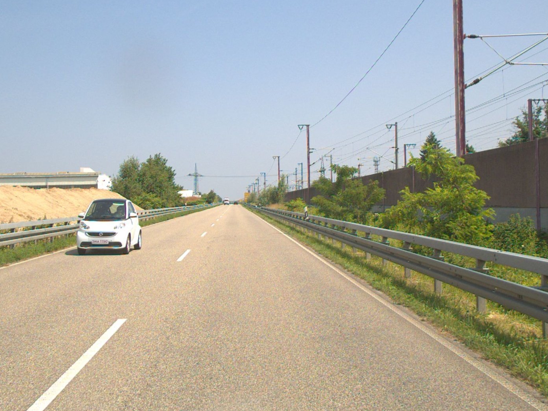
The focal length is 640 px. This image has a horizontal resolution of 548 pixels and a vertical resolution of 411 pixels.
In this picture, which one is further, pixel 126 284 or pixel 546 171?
pixel 546 171

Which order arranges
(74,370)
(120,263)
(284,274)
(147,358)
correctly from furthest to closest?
(120,263) > (284,274) > (147,358) > (74,370)

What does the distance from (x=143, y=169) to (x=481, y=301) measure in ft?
226

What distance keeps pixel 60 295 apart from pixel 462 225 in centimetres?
1204

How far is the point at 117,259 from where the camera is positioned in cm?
1657

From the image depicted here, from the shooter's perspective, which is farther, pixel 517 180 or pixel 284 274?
pixel 517 180

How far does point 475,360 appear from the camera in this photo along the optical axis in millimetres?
6416

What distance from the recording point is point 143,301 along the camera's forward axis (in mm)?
9646

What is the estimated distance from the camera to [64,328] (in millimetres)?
7587

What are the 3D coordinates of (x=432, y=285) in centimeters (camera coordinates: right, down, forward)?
(301, 145, 1226)

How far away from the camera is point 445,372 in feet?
19.7

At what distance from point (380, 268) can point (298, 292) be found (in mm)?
3812

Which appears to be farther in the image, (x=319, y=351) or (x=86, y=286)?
(x=86, y=286)

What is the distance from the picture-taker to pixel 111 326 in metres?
7.64

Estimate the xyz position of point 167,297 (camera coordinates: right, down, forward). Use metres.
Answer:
(-1.69, 1.39, 10.11)

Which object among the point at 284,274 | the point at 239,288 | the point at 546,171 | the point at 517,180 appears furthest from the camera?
the point at 517,180

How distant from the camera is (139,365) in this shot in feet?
19.4

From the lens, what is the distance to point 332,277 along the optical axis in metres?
13.1

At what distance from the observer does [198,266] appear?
14902 millimetres

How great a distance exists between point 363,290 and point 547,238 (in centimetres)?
844

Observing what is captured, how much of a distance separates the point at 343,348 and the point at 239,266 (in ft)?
27.2

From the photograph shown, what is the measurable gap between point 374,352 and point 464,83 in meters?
24.7

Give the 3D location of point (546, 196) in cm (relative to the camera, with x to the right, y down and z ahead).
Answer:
(899, -30, 2138)
